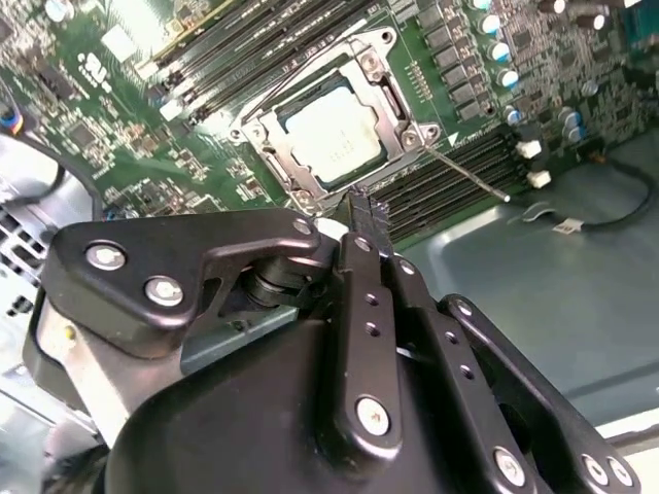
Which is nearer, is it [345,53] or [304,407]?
[304,407]

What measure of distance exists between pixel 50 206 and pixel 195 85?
14.0 cm

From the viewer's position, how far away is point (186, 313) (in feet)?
0.227

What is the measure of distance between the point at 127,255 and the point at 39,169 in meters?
0.235

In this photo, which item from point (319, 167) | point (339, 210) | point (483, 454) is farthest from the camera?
point (319, 167)

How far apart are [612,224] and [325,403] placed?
7.58 inches

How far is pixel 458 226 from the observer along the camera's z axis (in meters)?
0.260

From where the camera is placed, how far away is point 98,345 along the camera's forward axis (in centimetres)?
6.8

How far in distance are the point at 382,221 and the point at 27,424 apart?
0.240m

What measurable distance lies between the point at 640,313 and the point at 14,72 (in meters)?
0.313

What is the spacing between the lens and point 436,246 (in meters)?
0.259

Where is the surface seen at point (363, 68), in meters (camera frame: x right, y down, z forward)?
(0.018, -0.088, 0.203)

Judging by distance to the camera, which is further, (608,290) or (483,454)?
(608,290)

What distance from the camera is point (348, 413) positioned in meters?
0.060

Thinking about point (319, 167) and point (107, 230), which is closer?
point (107, 230)

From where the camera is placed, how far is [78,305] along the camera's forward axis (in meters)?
0.067

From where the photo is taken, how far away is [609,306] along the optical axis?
0.562 feet

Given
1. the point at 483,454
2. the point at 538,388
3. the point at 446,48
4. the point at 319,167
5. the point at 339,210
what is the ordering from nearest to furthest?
the point at 483,454 < the point at 538,388 < the point at 339,210 < the point at 446,48 < the point at 319,167

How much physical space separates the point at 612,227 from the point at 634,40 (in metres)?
0.094

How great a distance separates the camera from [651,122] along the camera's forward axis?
225mm

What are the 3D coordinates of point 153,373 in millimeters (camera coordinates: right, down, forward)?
(-30, 22, 69)

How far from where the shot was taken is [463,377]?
0.080 metres

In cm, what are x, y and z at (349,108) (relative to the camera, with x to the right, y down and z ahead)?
(1.1, -7.1, 21.2)
